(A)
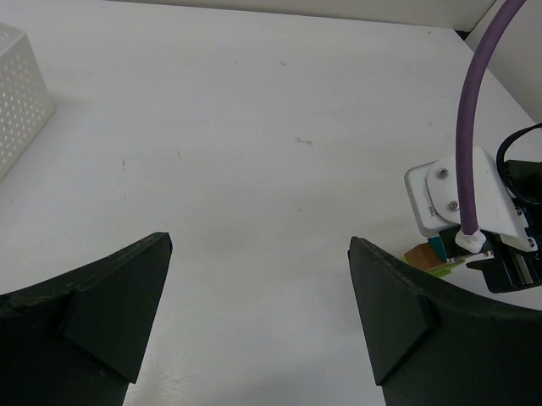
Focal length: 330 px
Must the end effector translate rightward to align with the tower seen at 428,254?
Yes
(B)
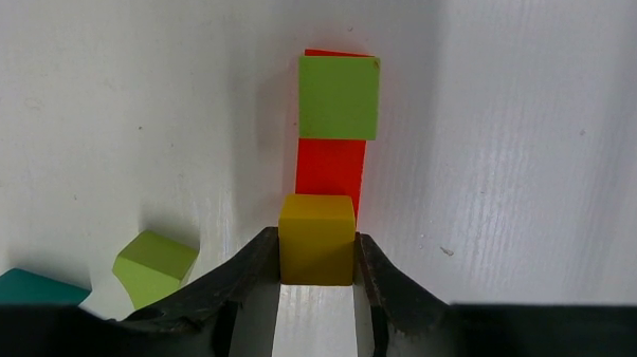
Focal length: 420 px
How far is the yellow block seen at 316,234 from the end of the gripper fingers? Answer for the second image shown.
Approximately 1.6 cm
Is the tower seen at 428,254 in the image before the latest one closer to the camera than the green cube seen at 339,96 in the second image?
No
